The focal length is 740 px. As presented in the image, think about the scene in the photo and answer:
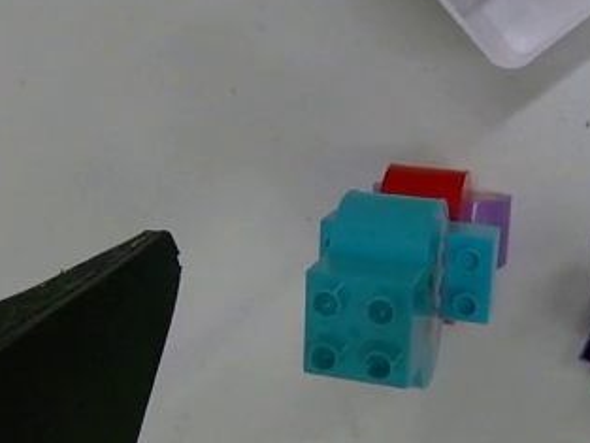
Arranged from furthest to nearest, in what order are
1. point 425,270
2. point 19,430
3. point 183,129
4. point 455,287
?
point 183,129
point 455,287
point 425,270
point 19,430

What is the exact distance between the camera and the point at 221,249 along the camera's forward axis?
377 mm

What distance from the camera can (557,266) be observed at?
319 millimetres

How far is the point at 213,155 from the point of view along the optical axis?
1.202 feet

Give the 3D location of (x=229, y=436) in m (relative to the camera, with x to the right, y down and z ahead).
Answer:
(-0.033, 0.111, 0.400)

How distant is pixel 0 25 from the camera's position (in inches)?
15.44

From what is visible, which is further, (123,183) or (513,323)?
(123,183)

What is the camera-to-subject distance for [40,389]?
0.104m

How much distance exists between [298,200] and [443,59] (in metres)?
0.096

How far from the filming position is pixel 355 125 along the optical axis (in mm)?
338

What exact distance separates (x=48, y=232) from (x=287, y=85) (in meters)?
0.156

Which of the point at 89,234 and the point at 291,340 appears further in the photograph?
the point at 89,234

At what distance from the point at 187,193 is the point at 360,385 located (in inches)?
5.00

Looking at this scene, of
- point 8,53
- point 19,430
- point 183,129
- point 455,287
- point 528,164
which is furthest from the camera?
point 8,53

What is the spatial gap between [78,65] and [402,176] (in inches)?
7.30

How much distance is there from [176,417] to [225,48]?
0.639 feet

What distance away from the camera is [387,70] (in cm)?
32.6

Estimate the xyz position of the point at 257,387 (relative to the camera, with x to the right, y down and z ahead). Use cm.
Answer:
(-1.8, 8.3, 38.7)

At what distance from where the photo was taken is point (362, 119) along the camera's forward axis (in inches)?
13.21

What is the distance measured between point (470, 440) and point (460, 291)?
0.127 metres

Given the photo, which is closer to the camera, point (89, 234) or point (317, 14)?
point (317, 14)

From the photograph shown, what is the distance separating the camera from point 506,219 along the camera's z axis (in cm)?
31.8

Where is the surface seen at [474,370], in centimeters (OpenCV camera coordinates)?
(8.4, 7.0, 34.4)
